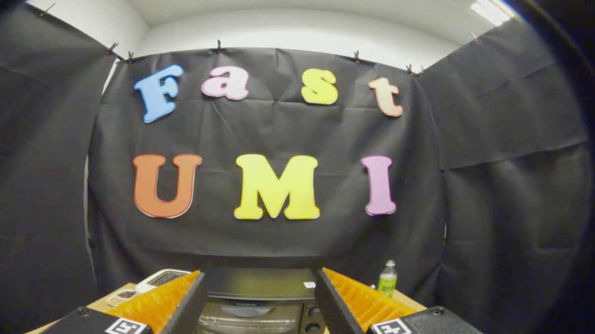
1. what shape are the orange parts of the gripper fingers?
pointed wedges, roughly triangular
2. the depth at the spot at pixel (x=363, y=72)?
1.191 meters
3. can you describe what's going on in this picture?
it's a wide fisheye view from a gripper, with its two orange and black fingers poking in at the bottom. black cloth hangs across the walls with big colourful letters on it spelling "fast umi". below the letters there's a dark boxy appliance that looks like a toaster oven, with a bottle off to its right.
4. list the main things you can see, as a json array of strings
["colourful letters", "black cloth backdrop", "clips", "dark boxy appliance", "bottle", "white object on the left", "gripper fingers", "black and white markers", "ceiling light"]
